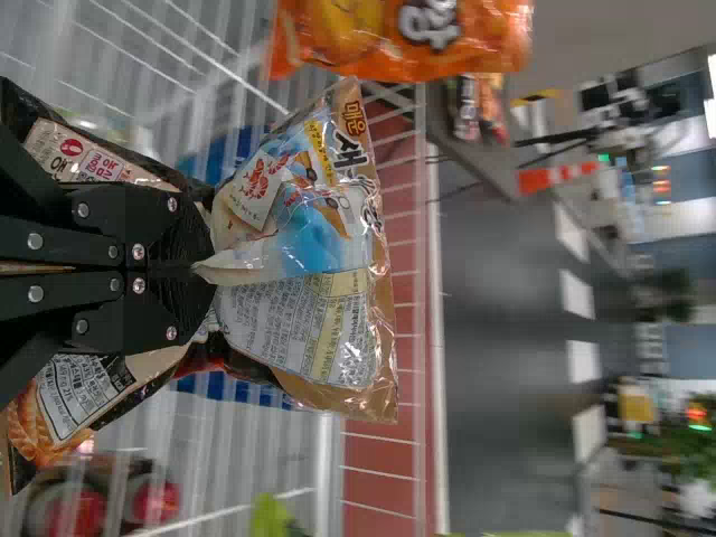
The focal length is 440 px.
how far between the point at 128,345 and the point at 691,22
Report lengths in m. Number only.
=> 2.38
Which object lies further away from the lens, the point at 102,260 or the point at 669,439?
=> point at 669,439
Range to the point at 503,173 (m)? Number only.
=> 1.53
